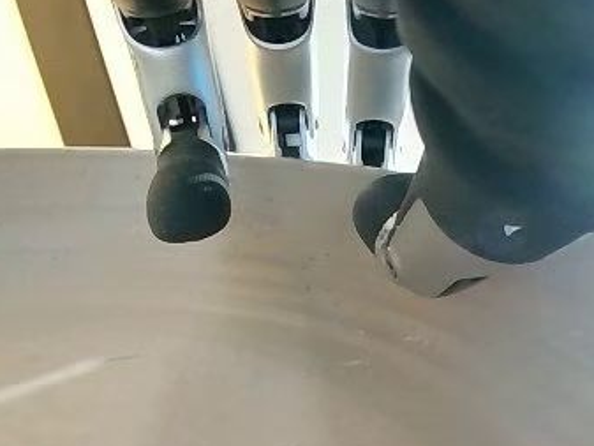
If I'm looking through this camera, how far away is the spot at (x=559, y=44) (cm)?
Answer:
6.3 cm
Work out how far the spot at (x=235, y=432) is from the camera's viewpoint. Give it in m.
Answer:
0.149 m
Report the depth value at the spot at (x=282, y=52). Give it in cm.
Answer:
16.6 cm
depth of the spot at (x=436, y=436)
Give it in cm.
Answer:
13.9 cm
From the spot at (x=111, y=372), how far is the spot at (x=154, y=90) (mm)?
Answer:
84 mm
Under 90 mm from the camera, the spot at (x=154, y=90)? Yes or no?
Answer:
no
